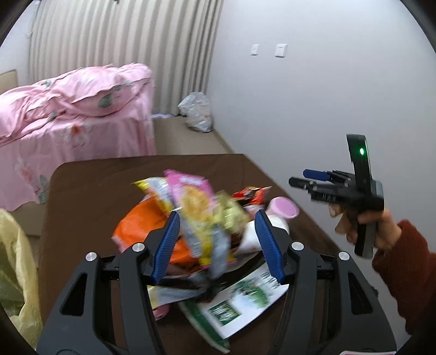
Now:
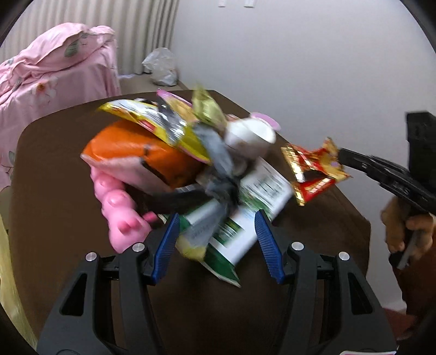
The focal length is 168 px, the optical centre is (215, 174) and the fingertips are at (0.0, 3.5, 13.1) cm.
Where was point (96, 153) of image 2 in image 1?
[125, 233]
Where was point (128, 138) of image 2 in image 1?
[154, 225]
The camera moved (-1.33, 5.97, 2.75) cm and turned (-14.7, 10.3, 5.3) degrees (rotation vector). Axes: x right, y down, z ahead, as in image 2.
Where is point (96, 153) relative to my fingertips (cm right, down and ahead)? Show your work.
Match in image 1: (125, 233)
Lens distortion: too large to triangulate
Depth by eye: about 12.8 cm
Right of the camera: about -11.3 cm
Down from the camera: about -2.0 cm
Offset = (right, down, depth) - fingertips = (-11.3, -2.0, 12.8) - (0.0, 3.5, 13.1) = (-11.3, -5.5, -0.3) cm
Between the fingers? no
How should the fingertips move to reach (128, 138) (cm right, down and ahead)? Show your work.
Match in image 1: (154, 225)
Lens distortion: too large to triangulate
Depth by eye: about 14.7 cm
Right of the camera: about -8.7 cm
Down from the camera: about -3.6 cm
Offset = (right, down, depth) - fingertips = (-8.7, -3.6, 14.7) - (0.0, 3.5, 13.1) = (-8.7, -7.1, 1.6) cm
Between the fingers? no
